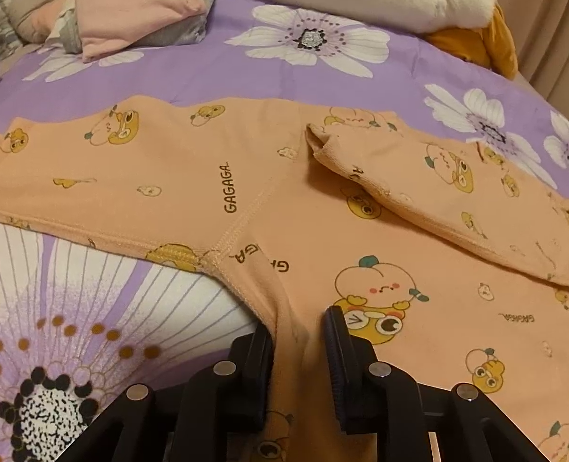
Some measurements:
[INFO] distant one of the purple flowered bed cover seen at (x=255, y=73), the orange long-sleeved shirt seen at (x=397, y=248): The purple flowered bed cover.
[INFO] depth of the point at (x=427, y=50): 36.3 centimeters.
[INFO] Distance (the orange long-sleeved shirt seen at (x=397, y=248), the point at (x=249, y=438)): 11.2 centimeters.
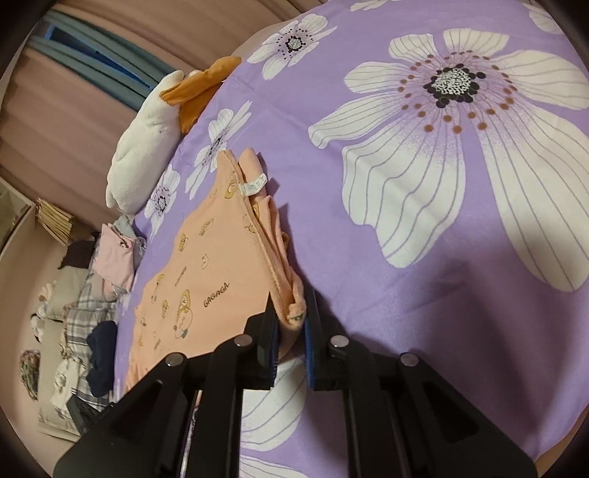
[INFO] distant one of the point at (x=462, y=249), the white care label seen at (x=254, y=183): The white care label seen at (x=254, y=183).
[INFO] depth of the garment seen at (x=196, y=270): 19.3 centimeters.
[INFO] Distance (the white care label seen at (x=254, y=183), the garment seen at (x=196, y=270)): 9.5 centimeters.
